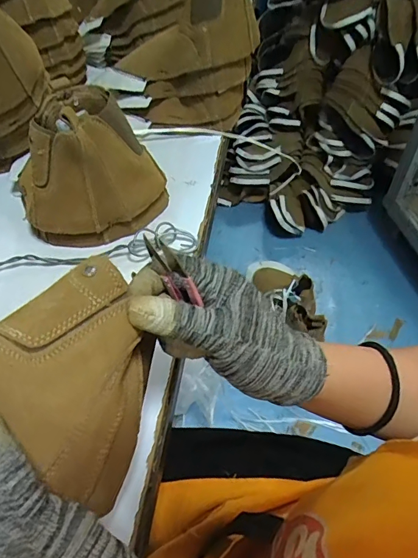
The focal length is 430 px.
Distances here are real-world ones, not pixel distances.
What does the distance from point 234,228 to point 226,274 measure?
4.681ft

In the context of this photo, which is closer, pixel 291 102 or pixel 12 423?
pixel 12 423

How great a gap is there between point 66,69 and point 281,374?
0.704 metres

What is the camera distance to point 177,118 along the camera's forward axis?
27.06 inches

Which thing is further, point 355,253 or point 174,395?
point 355,253

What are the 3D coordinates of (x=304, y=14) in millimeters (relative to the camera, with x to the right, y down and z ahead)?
(401, -1107, 1794)

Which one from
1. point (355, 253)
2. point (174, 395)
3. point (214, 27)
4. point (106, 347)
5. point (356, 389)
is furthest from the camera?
point (355, 253)

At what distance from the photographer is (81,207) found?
0.491 metres

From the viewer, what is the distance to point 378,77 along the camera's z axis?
1578mm

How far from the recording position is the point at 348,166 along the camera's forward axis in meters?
1.693

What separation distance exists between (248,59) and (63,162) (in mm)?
373

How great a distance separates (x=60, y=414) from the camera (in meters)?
0.234

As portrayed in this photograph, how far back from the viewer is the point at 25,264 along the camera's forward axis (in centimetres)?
50.1

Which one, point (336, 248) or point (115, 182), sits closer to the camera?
point (115, 182)

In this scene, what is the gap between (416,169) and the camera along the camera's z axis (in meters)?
1.445

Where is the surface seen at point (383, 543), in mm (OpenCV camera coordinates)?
(93, 140, 232)

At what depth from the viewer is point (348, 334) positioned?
1380 millimetres

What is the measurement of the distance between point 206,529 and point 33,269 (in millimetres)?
343

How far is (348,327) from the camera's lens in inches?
54.95

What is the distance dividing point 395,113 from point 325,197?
393 millimetres

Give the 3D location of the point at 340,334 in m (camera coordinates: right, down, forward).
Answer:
(0.418, 0.176, 1.378)

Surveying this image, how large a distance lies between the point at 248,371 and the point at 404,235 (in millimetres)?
1395

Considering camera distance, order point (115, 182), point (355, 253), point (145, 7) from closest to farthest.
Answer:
1. point (115, 182)
2. point (145, 7)
3. point (355, 253)
